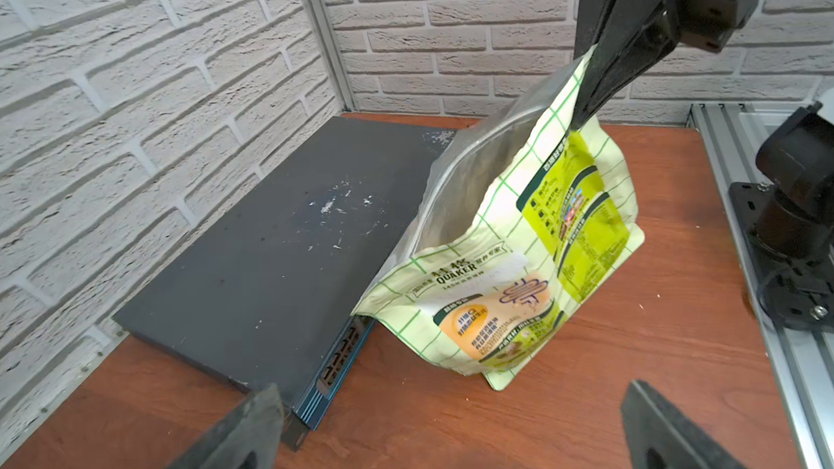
[request] how much further forward from the gripper tips to the open pouch at (504, 293)
[mm]
[reply] 114 mm
[request] Does the open pouch at (504, 293) lie left or right of the jaws?
[reply] right
